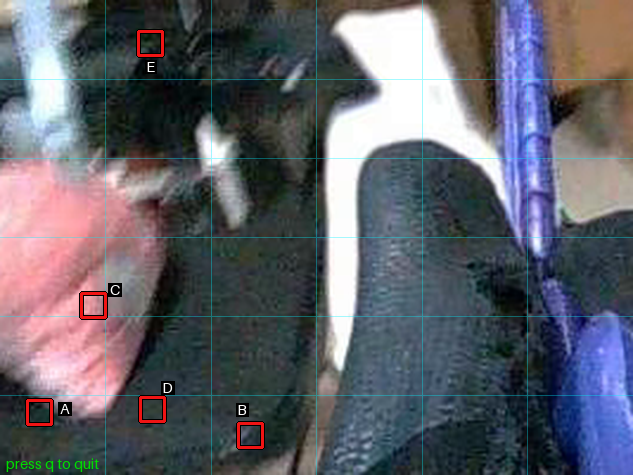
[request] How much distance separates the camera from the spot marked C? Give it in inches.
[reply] Depth: 36 inches.
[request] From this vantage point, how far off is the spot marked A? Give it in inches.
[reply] Depth: 38 inches.
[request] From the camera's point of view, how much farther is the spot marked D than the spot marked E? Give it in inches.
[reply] The gap is 24 inches.
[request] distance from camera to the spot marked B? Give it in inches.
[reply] Roughly 35 inches.
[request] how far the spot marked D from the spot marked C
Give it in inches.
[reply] Approximately 5 inches.
